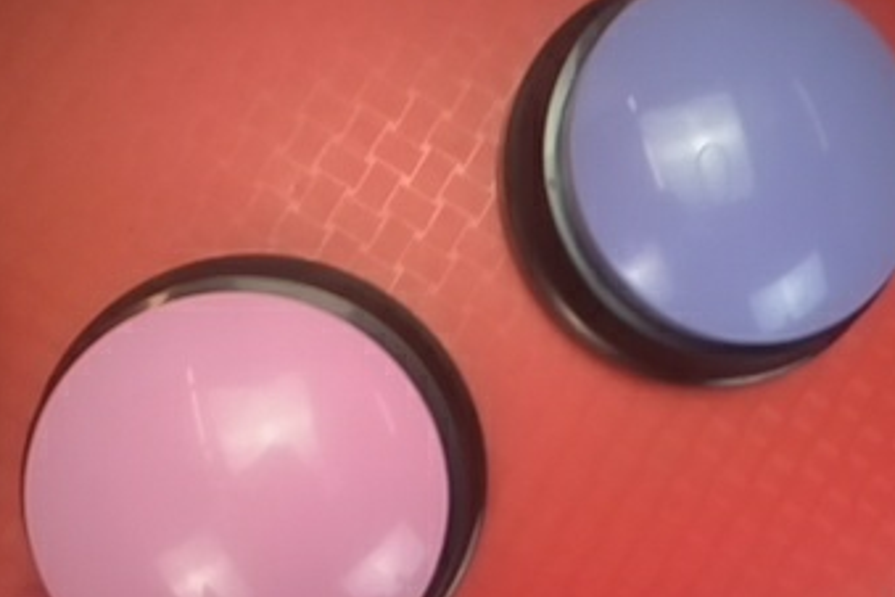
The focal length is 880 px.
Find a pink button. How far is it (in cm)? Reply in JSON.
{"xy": [238, 482], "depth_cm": 14.4}
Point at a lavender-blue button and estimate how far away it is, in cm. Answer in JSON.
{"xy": [737, 165], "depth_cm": 15.9}
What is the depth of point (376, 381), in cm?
14.9
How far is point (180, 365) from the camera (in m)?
0.143
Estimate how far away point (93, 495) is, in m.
0.141
